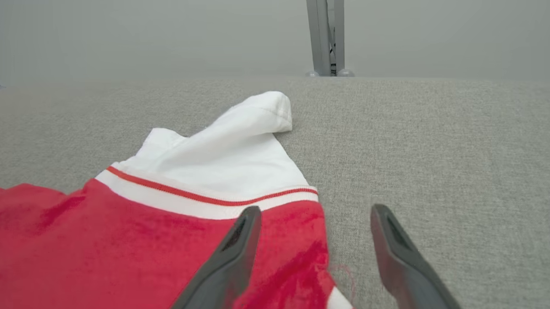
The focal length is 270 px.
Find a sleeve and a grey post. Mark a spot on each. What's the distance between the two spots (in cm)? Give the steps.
Sleeve: pixel (224, 145), depth: about 18.9 cm
Grey post: pixel (324, 23), depth: about 52.2 cm
Gap in the image plane: about 30.0 cm
Depth gap = 52.2 - 18.9 = 33.3 cm
Straight-line distance = sqrt(gap in the image plane^2 + depth gap^2) = sqrt(30.0^2 + 33.3^2) = 44.8 cm
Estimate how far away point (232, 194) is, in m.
0.170
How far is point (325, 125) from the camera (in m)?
0.226
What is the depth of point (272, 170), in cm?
18.3
